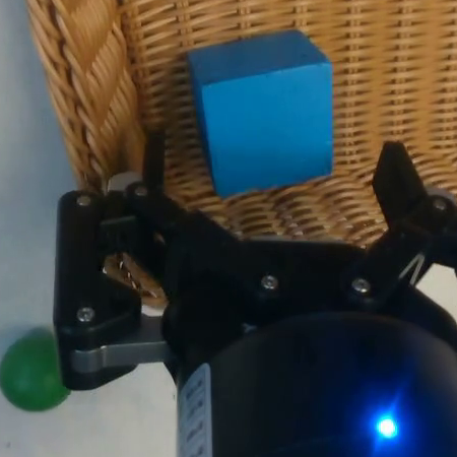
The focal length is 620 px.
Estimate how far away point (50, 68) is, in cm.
22.0
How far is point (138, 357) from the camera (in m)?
0.150
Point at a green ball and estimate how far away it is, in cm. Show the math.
Location: (29, 374)
Endpoints: (20, 338), (40, 411)
Apparent span = √((40 − 20)² + (411 − 338)²) = 76 px
Actual span ≈ 4.1 cm
Distance = focal length × actual span ÷ apparent span = 620 × 4.1 ÷ 76 = 33.4 cm
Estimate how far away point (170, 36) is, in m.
0.272
